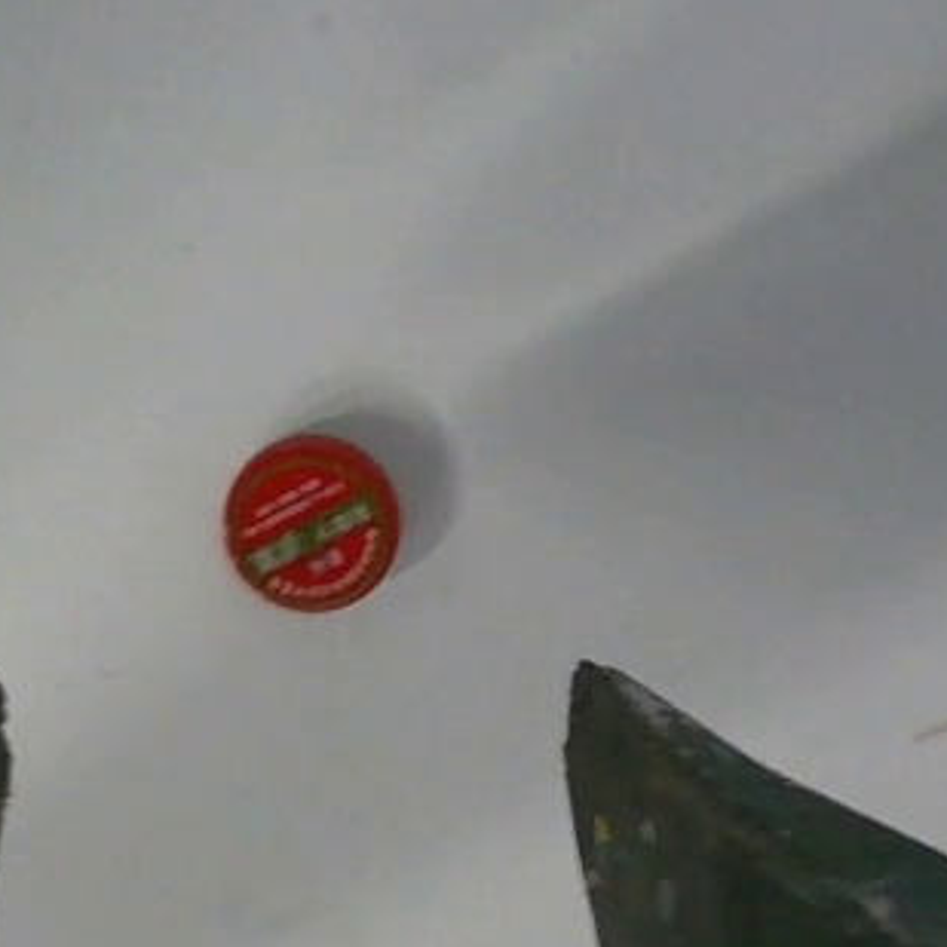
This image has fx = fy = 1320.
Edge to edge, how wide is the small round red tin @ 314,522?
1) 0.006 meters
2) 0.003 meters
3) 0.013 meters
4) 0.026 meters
4
